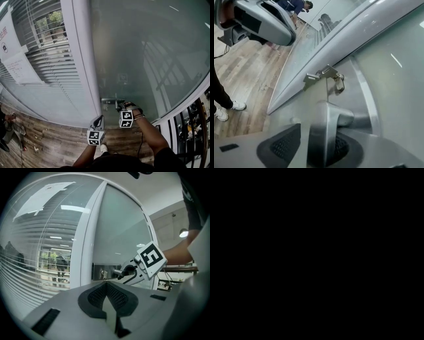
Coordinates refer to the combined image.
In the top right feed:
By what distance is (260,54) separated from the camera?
0.838m

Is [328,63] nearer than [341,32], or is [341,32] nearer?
[341,32]

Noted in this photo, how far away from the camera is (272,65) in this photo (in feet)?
3.084

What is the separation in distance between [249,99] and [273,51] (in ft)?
2.726

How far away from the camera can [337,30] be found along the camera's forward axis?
152 millimetres

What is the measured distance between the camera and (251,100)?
0.606 m

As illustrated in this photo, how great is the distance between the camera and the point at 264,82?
779 millimetres

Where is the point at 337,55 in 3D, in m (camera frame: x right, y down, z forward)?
(0.043, -0.066, 0.166)

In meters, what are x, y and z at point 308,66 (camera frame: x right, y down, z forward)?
(-0.030, -0.052, 0.210)

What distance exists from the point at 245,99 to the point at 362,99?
987 millimetres

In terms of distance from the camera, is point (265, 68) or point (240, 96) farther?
point (265, 68)

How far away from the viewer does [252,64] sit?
71.6 cm

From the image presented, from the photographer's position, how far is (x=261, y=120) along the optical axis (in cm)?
61.3

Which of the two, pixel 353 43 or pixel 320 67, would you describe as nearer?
pixel 353 43

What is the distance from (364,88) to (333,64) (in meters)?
0.098

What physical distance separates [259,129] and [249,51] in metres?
1.044

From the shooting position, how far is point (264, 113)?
0.667 meters
